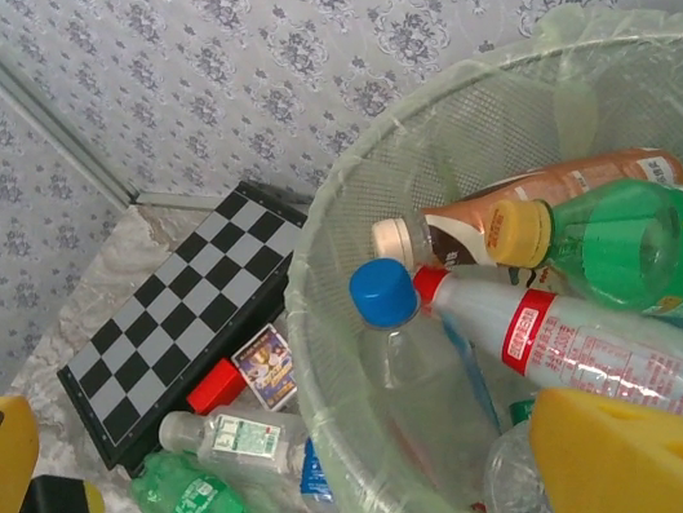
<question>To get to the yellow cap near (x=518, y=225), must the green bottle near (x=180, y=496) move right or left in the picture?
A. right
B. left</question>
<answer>A</answer>
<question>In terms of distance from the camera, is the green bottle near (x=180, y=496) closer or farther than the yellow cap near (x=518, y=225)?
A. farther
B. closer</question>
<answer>A</answer>
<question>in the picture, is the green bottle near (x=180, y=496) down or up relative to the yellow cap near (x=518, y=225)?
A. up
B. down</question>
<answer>B</answer>
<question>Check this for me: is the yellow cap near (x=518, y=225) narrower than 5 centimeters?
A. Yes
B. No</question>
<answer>A</answer>
